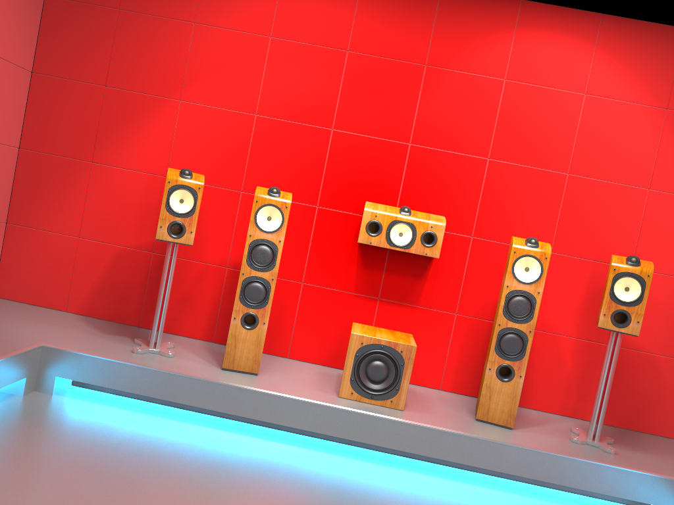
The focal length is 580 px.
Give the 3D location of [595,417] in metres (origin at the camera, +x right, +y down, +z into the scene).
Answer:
(1.41, 0.90, 3.19)

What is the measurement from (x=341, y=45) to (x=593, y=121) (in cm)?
164

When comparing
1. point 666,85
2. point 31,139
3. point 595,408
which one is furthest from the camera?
point 31,139

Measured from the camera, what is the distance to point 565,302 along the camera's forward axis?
3.66m

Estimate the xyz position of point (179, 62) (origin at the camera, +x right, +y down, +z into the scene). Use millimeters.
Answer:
(-1011, -1222, 3744)

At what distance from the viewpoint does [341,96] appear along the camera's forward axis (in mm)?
3694

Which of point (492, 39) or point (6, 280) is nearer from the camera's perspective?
point (492, 39)

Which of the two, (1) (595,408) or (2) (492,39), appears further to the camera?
(2) (492,39)

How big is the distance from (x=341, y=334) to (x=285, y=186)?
1.02 m

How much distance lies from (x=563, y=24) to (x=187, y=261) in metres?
2.79

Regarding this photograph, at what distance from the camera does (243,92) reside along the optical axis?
3728mm

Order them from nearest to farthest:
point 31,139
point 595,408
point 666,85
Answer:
point 595,408
point 666,85
point 31,139

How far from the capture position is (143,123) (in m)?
3.77

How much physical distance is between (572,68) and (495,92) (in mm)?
493

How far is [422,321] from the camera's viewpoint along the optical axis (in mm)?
3720

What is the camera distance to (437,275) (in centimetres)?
370

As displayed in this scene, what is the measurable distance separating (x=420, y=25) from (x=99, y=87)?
2094 millimetres

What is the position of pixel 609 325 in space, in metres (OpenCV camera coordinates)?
(1.46, 0.39, 3.13)

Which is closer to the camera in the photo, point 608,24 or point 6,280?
point 608,24

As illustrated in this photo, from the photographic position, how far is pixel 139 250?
381 centimetres

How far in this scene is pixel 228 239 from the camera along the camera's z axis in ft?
12.4

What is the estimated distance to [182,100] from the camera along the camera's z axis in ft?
12.3

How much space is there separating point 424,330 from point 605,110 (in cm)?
176
